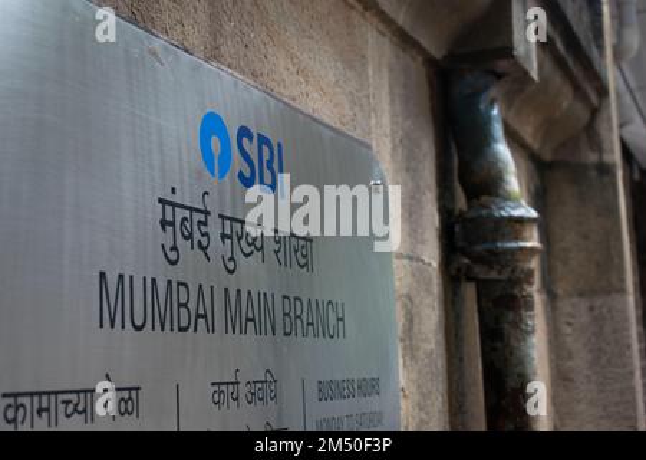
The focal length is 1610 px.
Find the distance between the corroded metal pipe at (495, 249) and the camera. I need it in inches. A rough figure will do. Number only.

115

